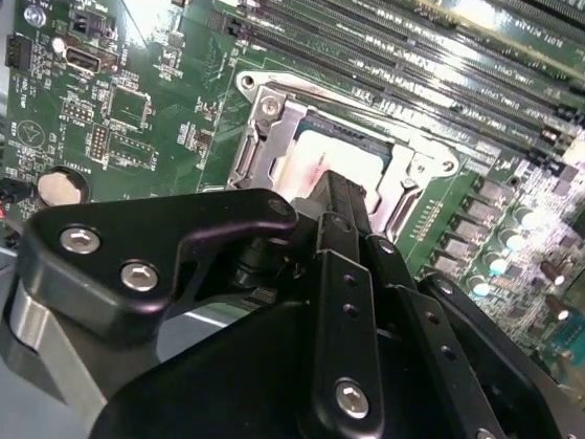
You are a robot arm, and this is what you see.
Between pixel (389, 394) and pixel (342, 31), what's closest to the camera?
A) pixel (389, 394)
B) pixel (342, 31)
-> A)
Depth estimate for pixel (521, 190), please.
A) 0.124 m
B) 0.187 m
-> B)
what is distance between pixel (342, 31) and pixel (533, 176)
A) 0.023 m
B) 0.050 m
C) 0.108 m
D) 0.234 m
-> C)
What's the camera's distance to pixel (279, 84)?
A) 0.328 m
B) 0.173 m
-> B)
